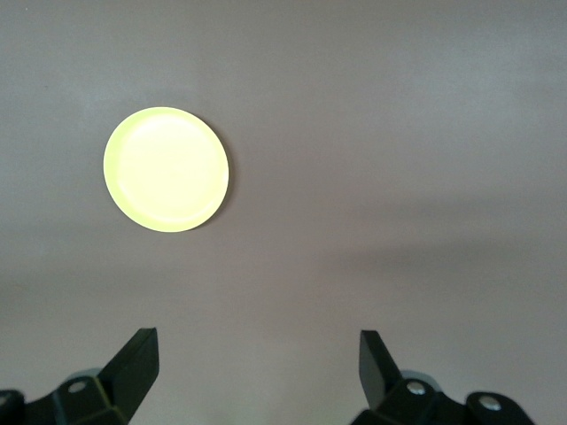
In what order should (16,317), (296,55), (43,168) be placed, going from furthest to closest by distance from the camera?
(16,317)
(43,168)
(296,55)

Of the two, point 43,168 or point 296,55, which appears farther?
point 43,168

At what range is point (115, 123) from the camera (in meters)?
0.510

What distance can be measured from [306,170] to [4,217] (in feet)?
1.585

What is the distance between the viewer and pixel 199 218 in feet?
1.730

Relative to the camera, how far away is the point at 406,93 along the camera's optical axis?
0.501 metres

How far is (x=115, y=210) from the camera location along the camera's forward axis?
0.537m

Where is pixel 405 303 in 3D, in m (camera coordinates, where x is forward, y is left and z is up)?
(0.569, -0.199, -0.149)

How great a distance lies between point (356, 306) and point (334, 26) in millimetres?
433

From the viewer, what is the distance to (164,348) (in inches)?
23.07

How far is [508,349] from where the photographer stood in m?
0.585

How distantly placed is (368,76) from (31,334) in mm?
693

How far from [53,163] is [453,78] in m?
0.614

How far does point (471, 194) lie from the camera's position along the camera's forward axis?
532 mm

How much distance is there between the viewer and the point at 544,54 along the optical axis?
49.0cm

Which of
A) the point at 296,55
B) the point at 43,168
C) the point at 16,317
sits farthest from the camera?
the point at 16,317

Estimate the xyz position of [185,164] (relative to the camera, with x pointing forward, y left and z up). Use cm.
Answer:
(52.0, 15.2, 7.5)

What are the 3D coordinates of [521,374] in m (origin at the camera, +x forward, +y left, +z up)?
(0.594, -0.412, -0.281)

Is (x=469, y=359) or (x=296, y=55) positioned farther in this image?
(x=469, y=359)

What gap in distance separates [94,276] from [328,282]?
0.384 metres

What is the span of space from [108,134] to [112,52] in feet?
0.381

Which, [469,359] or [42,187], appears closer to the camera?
[42,187]

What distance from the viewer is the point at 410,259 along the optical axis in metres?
0.553
